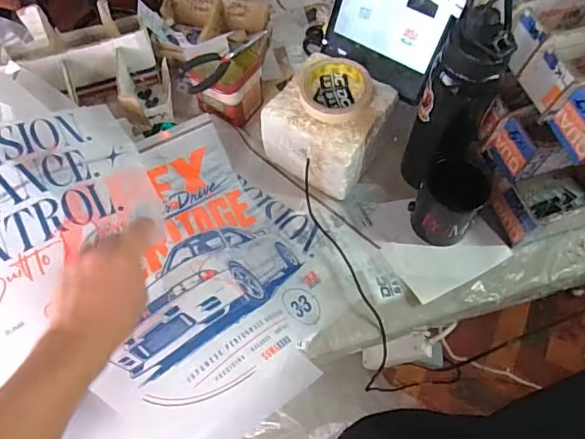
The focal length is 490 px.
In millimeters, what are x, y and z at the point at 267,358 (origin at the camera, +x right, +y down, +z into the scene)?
(-26, 146, 513)

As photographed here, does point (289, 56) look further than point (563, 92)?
Yes

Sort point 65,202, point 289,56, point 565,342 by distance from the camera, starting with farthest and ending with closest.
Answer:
point 565,342, point 289,56, point 65,202

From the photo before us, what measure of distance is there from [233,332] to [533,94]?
1.459 ft

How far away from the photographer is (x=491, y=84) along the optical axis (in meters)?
0.54

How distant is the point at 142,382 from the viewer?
47.2 centimetres

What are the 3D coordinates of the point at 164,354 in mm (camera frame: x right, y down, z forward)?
(-129, 135, 488)

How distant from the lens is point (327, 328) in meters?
0.62

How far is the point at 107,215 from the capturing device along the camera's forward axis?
1.823 feet

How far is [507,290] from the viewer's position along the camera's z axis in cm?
63.6

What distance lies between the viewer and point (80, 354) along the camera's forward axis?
39.2 centimetres

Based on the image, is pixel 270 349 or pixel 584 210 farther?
pixel 584 210

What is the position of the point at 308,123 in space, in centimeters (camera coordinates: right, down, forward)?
(2.1, -12.5, 63.3)

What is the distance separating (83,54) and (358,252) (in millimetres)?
498

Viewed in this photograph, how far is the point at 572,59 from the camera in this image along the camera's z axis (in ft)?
1.80

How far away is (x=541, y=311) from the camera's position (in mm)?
1377

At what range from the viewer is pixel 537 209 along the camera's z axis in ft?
2.20

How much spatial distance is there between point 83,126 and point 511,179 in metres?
0.55

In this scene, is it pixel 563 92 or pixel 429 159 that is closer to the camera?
pixel 563 92

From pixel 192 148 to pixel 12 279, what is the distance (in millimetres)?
287

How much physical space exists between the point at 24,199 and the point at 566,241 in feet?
2.25

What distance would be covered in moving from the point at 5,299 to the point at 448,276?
517 mm

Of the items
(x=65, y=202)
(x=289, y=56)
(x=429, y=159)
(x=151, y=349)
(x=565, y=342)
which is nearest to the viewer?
(x=151, y=349)
